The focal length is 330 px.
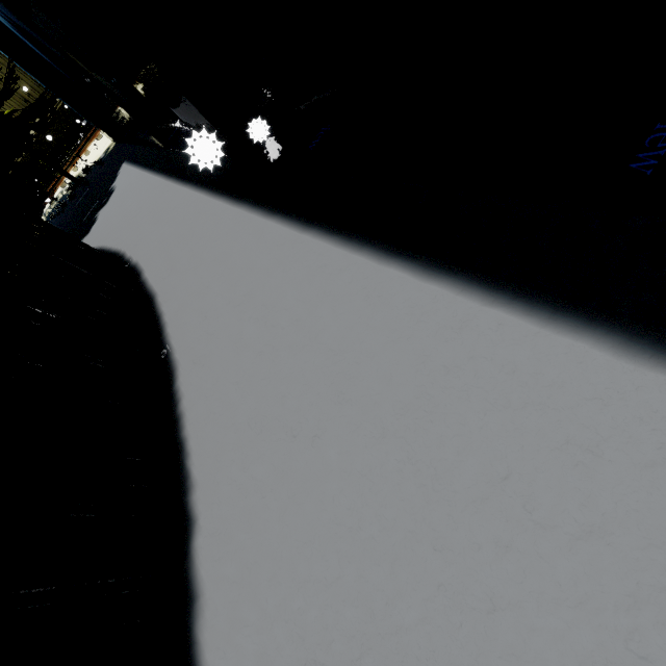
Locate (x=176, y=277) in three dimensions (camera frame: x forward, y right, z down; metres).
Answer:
(3.73, -1.75, -0.62)

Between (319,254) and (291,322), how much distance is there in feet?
1.82

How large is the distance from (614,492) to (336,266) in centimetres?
178

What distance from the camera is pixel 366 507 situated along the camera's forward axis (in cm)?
150

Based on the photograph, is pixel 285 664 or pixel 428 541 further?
pixel 285 664

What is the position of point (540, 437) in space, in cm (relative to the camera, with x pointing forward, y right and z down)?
(125, 78, 39)

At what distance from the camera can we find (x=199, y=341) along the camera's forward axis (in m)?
2.88

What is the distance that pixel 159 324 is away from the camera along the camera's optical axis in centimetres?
347

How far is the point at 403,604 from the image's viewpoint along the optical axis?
4.16ft

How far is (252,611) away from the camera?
1602 millimetres

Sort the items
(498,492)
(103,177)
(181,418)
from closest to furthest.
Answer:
(498,492) → (181,418) → (103,177)

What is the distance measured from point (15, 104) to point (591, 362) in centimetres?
2147

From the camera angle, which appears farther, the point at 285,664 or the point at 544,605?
the point at 285,664

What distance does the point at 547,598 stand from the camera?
106 centimetres

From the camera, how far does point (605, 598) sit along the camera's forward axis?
1.00 m

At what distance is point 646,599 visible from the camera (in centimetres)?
96

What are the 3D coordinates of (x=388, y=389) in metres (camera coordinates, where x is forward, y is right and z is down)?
(1.67, 0.28, 0.29)

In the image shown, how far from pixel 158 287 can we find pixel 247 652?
3.48m

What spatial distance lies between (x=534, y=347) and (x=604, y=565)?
2.47 ft

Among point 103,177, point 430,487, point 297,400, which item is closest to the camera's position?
point 430,487

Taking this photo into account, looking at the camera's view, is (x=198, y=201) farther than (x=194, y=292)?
Yes

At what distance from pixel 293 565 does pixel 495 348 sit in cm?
138

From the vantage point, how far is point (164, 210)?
4973mm
